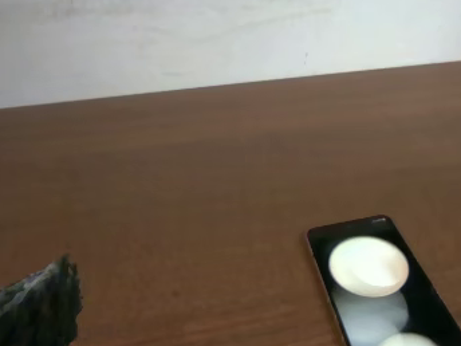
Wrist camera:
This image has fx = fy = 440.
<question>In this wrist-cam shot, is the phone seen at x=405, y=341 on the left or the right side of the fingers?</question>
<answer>Right</answer>
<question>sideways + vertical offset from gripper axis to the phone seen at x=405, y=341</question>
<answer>7.0 centimetres to the right; 15.1 centimetres down</answer>
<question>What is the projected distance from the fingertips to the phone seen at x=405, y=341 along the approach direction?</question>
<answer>10.9 centimetres</answer>
